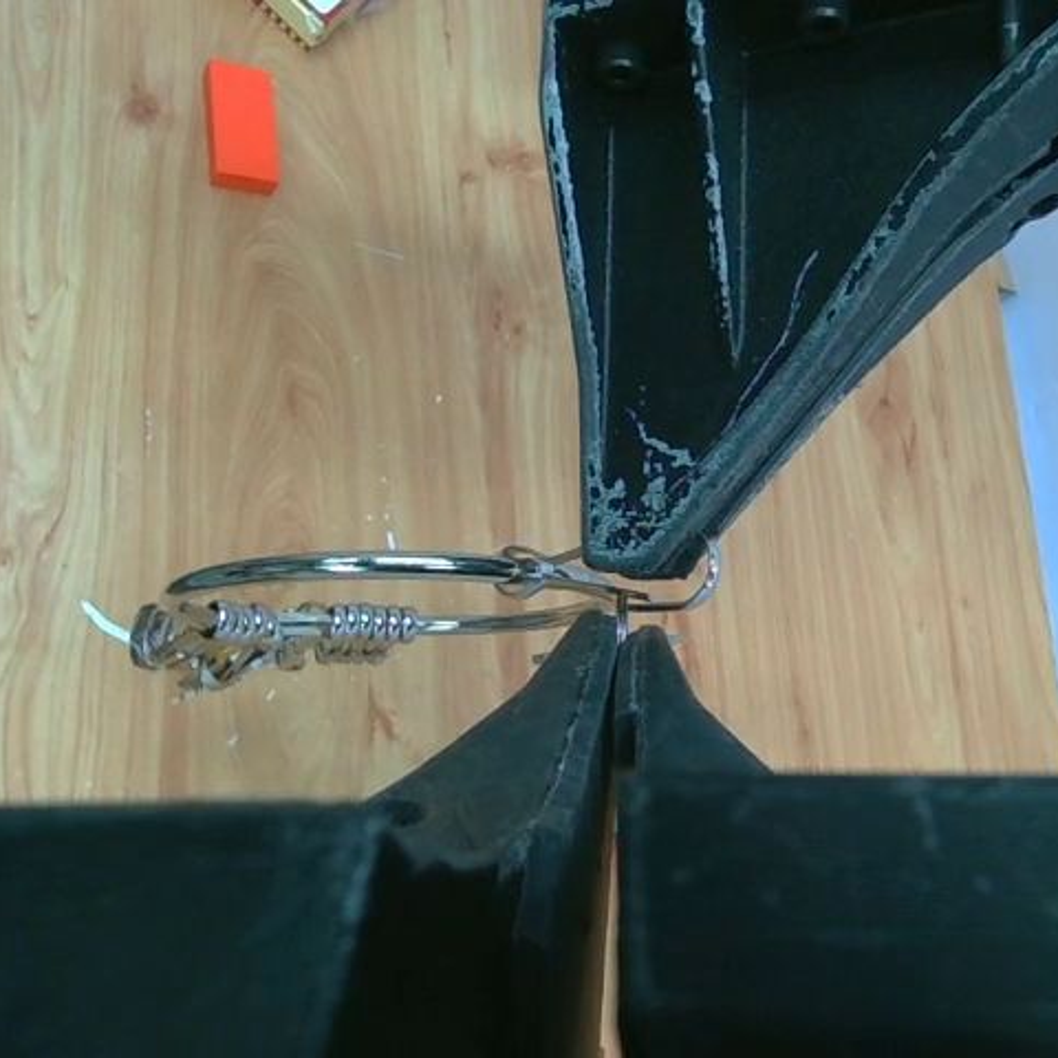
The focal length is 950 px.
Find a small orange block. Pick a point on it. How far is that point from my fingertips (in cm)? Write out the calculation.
Where the fingertips would meet: pixel (620, 638), depth ~ 14.9 cm
Small orange block: pixel (243, 100), depth ~ 38.7 cm
Forward = object depth - fingertip depth = 38.7 - 14.9 = 23.8 cm
Right of the fingertips ~ -16.5 cm
Down from the fingertips ~ -19.3 cm
Distance = sqrt(forward**2 + right**2 + down**2) = sqrt(23.8**2 + (-16.5)**2 + (-19.3)**2) = 34.8 cm
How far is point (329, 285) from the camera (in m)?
0.408
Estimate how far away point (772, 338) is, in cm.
13.0
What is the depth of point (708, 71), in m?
0.123
